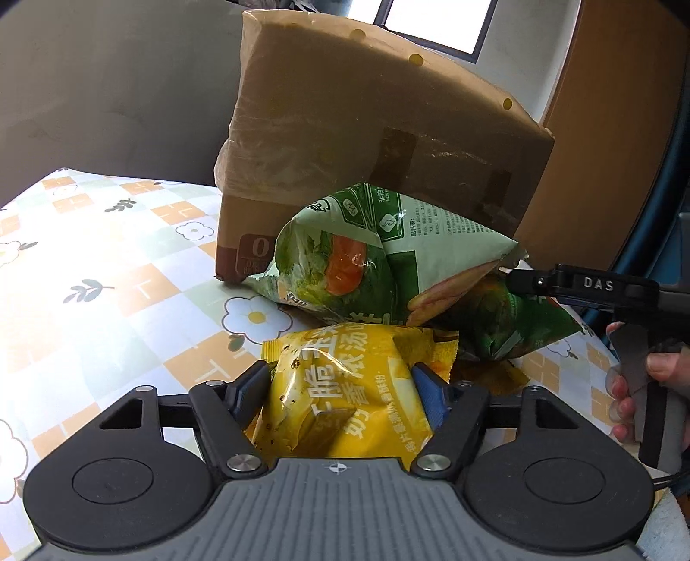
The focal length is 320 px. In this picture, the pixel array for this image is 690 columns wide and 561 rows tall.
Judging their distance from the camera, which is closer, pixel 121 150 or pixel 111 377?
pixel 111 377

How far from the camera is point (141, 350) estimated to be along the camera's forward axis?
7.19 inches

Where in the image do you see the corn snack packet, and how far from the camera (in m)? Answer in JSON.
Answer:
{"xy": [345, 401], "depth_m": 0.111}

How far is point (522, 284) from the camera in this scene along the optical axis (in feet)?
0.71

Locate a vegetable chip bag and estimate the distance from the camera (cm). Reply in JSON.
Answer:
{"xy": [388, 268], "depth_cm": 17.8}

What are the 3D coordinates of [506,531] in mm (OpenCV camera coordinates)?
(28, 40, 38)

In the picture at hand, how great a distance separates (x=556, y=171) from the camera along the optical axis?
55.7cm

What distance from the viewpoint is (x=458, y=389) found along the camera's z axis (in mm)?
100

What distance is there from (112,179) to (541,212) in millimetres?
825

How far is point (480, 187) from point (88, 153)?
3.662 ft

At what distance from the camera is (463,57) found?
1006 millimetres

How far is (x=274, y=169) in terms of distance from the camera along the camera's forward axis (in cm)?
21.3

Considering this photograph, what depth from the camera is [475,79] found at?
0.20m

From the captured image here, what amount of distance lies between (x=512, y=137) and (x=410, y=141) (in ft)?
0.34

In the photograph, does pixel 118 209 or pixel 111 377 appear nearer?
pixel 111 377

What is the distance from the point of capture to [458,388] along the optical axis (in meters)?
0.10

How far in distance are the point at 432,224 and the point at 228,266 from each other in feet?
0.53

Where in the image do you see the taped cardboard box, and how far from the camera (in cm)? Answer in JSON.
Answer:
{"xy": [367, 143], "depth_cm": 21.6}

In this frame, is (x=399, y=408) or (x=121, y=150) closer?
(x=399, y=408)

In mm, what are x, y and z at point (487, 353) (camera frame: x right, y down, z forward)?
(113, 47, 226)
